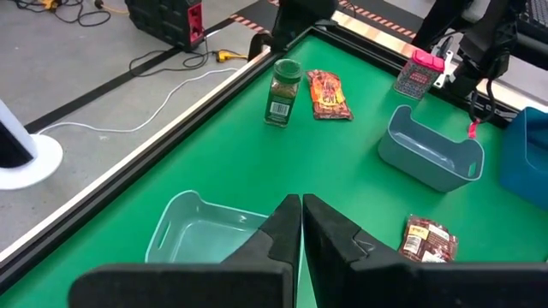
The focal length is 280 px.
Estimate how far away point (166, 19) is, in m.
1.787
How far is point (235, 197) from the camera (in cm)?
39.3
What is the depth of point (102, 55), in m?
1.762
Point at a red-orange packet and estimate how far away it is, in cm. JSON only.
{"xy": [330, 106], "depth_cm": 52.9}
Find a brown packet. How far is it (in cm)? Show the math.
Location: (429, 244)
Endpoints: (404, 234), (455, 250)
Apparent size = √((455 - 404)² + (250 - 234)²) = 53 px
Real size ≈ 7.1 cm
Distance from the camera = focal length × real size / apparent size = 280 × 7.1 / 53 = 37.5 cm
